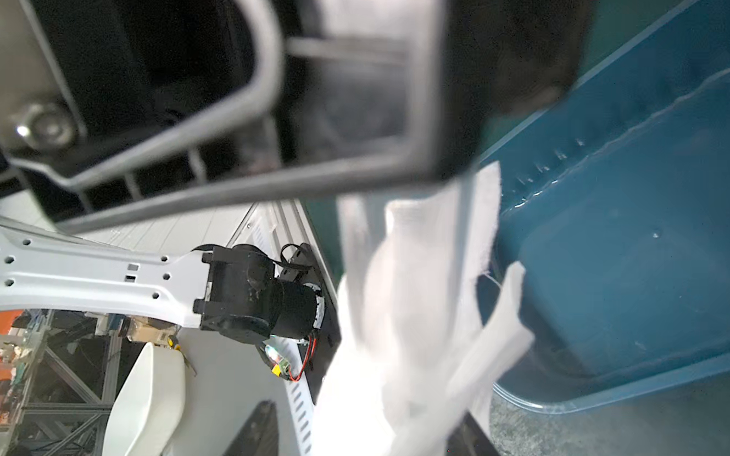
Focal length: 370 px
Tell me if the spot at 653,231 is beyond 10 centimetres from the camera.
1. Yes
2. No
1.
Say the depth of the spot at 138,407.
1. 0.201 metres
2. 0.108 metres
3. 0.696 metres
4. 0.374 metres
3.
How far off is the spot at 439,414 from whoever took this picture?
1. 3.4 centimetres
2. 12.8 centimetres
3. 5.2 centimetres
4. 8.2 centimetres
4.
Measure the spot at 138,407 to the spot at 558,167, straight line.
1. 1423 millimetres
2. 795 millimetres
2.
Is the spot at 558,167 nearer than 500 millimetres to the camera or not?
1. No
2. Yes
2.
